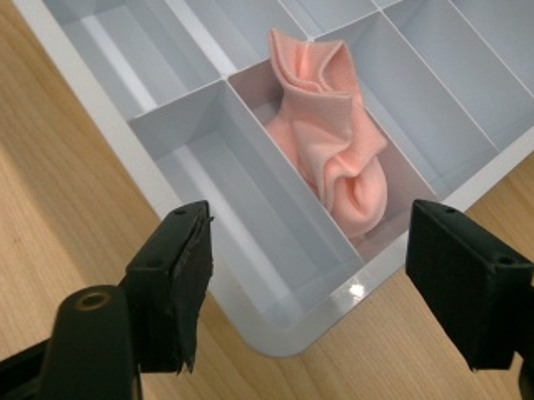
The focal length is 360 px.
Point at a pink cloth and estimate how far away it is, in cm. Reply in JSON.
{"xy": [336, 140], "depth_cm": 17.4}
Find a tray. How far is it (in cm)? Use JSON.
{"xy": [117, 117], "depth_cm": 13.4}
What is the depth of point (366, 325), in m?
0.215
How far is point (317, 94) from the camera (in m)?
0.167
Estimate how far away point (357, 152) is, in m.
0.177
